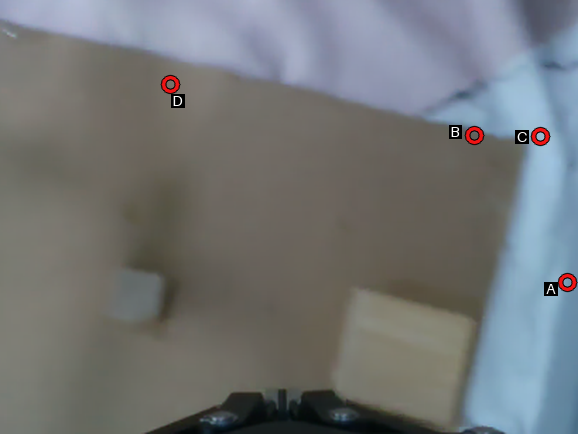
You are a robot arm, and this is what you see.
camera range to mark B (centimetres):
42
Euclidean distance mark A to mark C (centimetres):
10
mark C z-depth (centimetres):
42
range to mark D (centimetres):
42
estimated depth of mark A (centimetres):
42
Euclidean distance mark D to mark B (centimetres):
20
